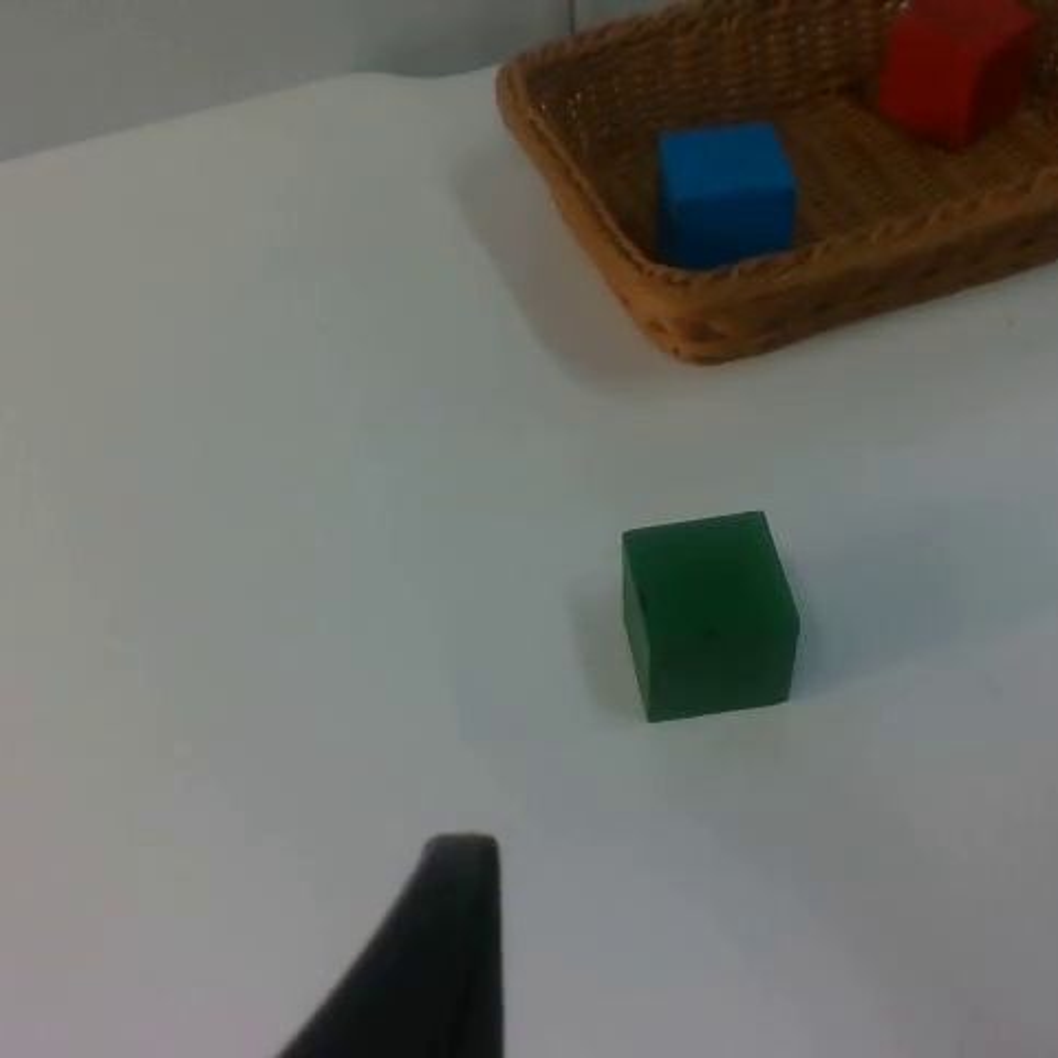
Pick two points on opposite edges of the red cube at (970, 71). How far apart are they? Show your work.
Real size: about 6.6 cm
Opposite edges: (888, 55), (1024, 83)
Apparent size = sqrt((1024 - 888)^2 + (83 - 55)^2) = 139 px
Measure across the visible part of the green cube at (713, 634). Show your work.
Real size: about 6.5 cm
Opposite edges: (697, 520), (725, 710)
Apparent size = sqrt((725 - 697)^2 + (710 - 520)^2) = 192 px
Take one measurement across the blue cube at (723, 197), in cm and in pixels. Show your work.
Real size: about 5.5 cm
Opposite edges: (662, 197), (796, 197)
Apparent size = 796 - 662 = 134 px
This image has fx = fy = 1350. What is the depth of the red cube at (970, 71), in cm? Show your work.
Depth = focal length * real size / apparent size = 1350 * 6.6 / 139 = 64.1 cm
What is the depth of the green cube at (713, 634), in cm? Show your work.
Depth = focal length * real size / apparent size = 1350 * 6.5 / 192 = 45.7 cm
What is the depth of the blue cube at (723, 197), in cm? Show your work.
Depth = focal length * real size / apparent size = 1350 * 5.5 / 134 = 55.4 cm
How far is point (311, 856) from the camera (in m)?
0.438
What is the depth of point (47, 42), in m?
0.668
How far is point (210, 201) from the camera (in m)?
0.670
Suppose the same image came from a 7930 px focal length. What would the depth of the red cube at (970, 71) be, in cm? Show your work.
Depth = focal length * real size / apparent size = 7930 * 6.6 / 139 = 376.5 cm
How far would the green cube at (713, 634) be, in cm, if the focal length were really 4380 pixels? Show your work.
Depth = focal length * real size / apparent size = 4380 * 6.5 / 192 = 148.3 cm
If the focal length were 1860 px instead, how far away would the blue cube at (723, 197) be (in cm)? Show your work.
Depth = focal length * real size / apparent size = 1860 * 5.5 / 134 = 76.3 cm
